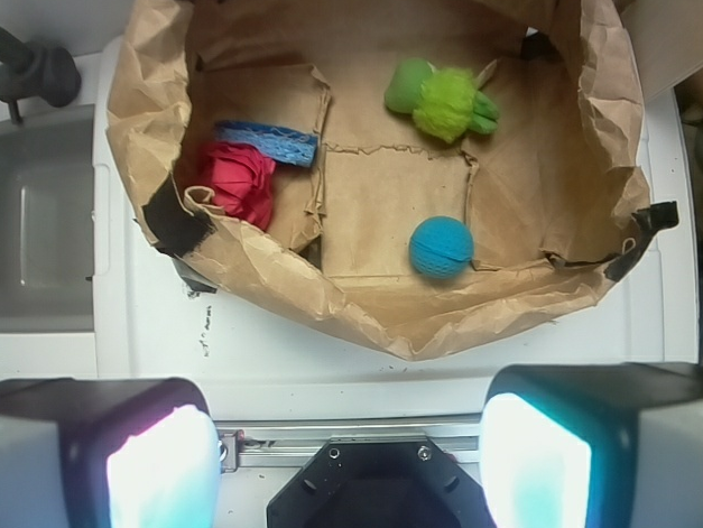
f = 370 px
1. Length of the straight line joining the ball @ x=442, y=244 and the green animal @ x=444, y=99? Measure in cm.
That's roughly 9.0cm.
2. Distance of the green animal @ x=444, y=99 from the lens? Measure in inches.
Estimated at 9.0in.
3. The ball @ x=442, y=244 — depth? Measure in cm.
That's 22.6cm.
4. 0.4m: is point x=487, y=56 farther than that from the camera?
nope
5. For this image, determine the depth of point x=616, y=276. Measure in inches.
That's 5.3in.
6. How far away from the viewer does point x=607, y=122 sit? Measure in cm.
Maybe 16.5cm.
